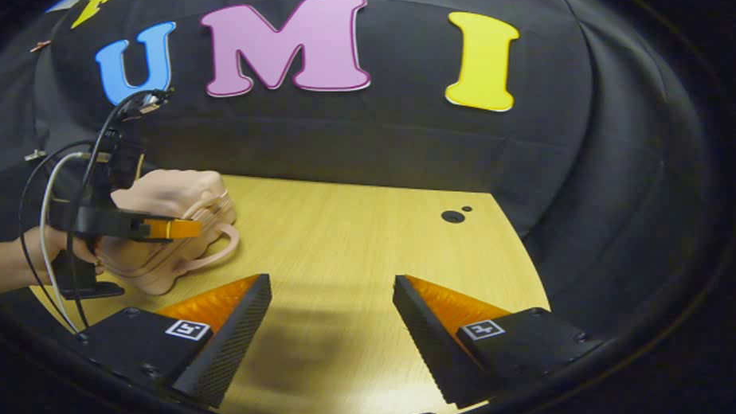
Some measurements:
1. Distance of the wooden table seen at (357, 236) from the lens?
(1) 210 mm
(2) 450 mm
(2)
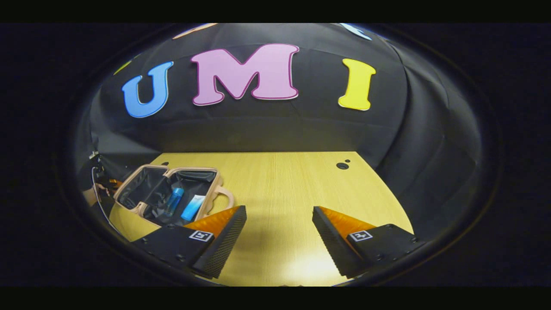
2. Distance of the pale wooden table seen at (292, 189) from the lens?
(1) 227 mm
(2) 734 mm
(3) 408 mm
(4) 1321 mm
(3)
